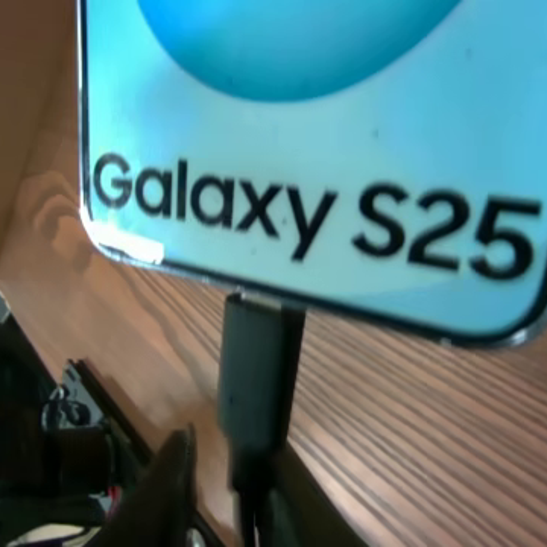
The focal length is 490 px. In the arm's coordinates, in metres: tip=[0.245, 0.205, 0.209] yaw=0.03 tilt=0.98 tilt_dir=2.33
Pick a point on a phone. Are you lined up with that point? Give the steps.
Phone: pixel (342, 149)
Spot straight below the gripper: (537, 418)
Error right in the image ~ 0.043 m, ignoring height (the point only appears left of the landing spot because of the viewpoint)
Error up in the image ~ 0.039 m
Image right, in the arm's axes = (cos(yaw), sin(yaw)) = (cos(0.03), sin(0.03)) = (1.000, 0.030)
Image up, in the arm's axes = (-sin(yaw), cos(yaw)) = (-0.030, 1.000)
Move = error right * image right + error up * image up = 0.043 * (1.000, 0.030) + 0.039 * (-0.030, 1.000) = (0.042, 0.040) m
Target = tip + move = (0.245, 0.205) + (0.042, 0.040) = (0.287, 0.245) m
Length of the move = sqrt(0.042**2 + 0.040**2) = 0.058 m
Lined up (within 0.02 m)? 0.058 >= 0.02, so no
